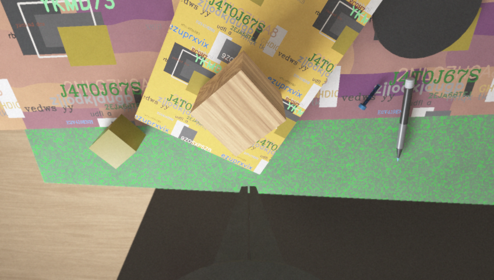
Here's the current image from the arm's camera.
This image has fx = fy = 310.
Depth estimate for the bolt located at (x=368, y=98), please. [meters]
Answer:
roughly 0.301 meters
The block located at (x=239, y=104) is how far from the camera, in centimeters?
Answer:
roughly 22.7 centimeters
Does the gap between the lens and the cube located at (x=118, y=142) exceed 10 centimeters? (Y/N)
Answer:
Y
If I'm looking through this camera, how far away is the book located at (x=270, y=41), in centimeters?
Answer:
roughly 25.4 centimeters
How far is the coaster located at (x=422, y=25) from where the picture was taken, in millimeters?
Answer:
roughly 266 millimeters
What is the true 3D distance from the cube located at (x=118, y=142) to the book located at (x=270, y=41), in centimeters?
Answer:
roughly 17.3 centimeters
